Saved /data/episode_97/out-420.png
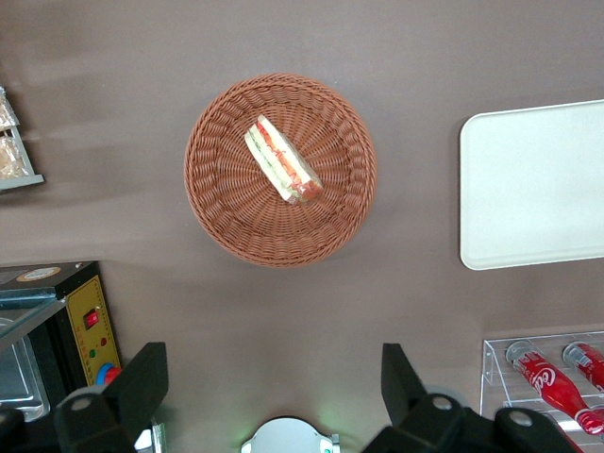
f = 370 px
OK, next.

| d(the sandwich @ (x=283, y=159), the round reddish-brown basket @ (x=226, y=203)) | 15.7 centimeters |
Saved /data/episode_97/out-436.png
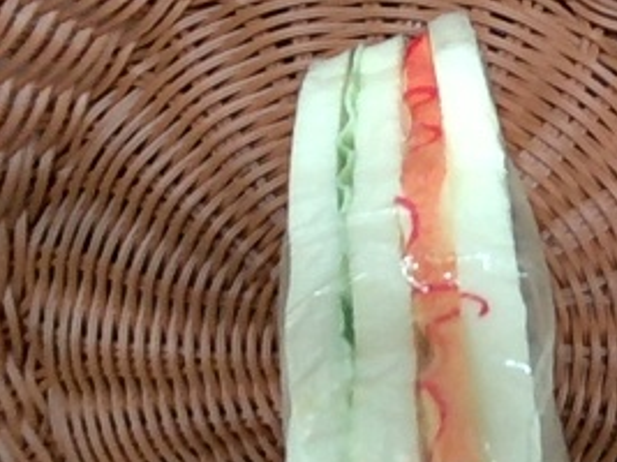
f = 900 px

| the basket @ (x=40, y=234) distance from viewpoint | 28.3 centimeters |
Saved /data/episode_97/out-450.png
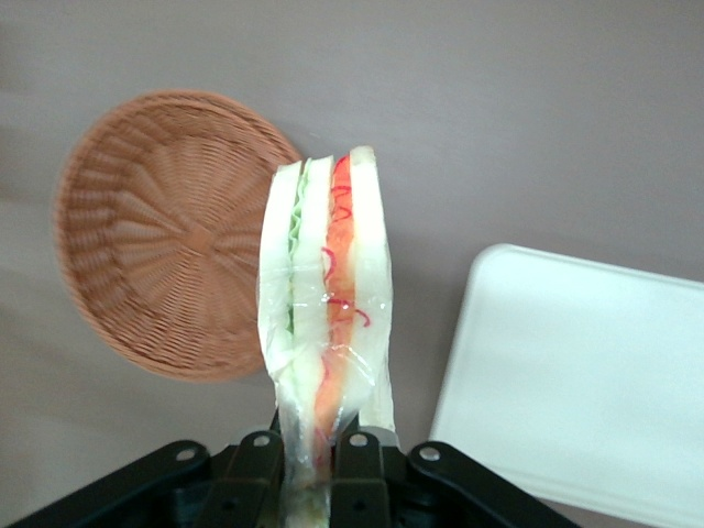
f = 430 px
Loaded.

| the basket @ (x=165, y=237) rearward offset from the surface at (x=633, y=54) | 7.3 centimeters |
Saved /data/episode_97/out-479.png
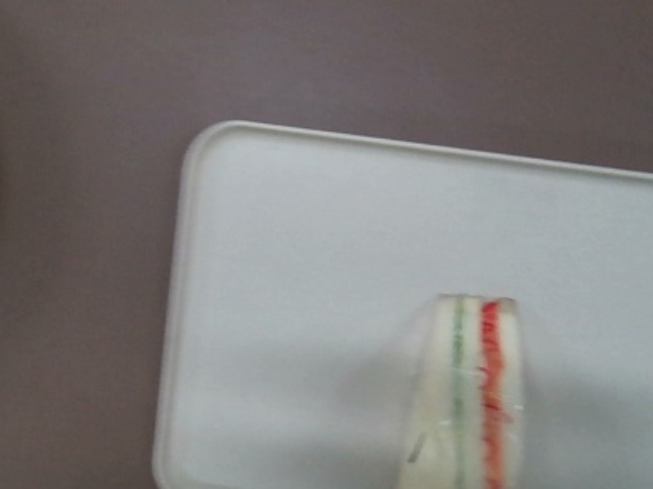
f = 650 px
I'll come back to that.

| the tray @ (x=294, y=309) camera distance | 42.8 centimeters |
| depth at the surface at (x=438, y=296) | 42.1 centimeters |
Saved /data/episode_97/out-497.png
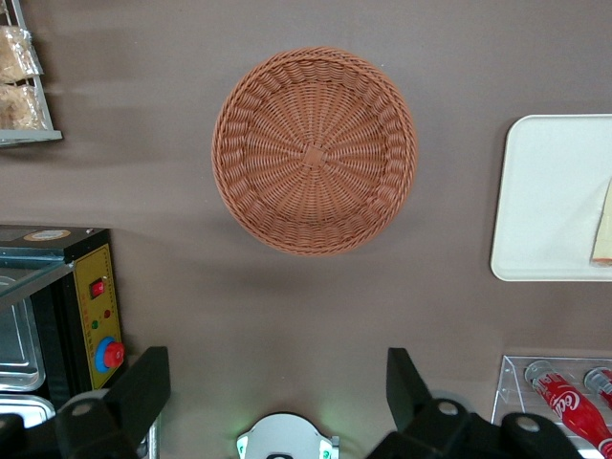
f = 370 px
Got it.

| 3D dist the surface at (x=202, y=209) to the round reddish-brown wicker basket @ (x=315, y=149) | 21.1 centimeters |
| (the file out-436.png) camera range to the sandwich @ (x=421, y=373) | 16.5 centimeters |
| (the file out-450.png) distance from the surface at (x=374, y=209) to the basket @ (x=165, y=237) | 37.2 centimeters |
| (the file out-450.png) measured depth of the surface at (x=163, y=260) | 47.4 centimeters |
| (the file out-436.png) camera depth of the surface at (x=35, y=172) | 27.8 centimeters |
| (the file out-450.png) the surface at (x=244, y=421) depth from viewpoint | 51.1 centimeters |
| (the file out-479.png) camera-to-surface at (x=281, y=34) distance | 42.0 centimeters |
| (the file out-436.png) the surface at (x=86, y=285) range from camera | 28.0 centimeters |
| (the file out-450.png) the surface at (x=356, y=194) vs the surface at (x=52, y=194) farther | the surface at (x=52, y=194) |
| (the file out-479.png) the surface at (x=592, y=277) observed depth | 41.4 centimeters |
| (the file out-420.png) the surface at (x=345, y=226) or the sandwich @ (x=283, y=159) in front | the sandwich @ (x=283, y=159) |
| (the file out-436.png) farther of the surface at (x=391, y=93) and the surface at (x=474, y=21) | the surface at (x=474, y=21) |
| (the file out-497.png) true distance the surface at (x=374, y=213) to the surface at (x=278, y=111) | 21.0 centimeters |
